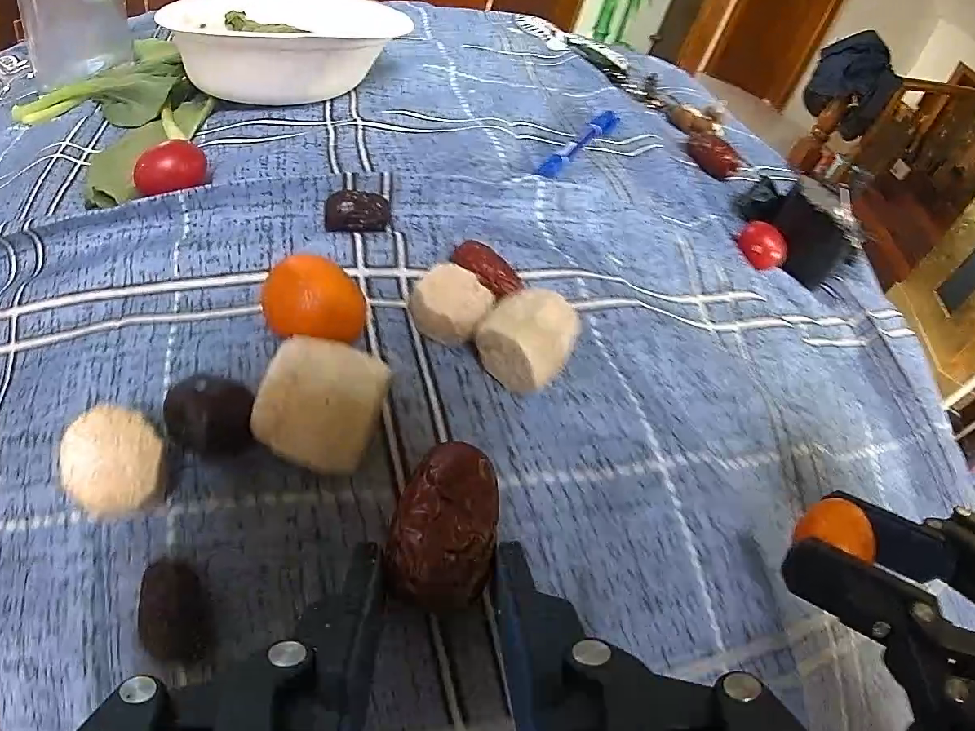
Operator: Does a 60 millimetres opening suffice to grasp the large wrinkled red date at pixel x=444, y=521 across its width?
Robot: Yes
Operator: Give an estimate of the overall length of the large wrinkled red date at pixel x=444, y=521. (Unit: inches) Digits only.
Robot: 1.6
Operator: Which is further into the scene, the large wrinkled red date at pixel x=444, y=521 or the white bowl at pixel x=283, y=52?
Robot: white bowl
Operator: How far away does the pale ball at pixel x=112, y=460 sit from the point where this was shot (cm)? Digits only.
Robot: 10.8
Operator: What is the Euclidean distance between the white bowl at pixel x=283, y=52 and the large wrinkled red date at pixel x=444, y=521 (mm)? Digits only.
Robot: 233
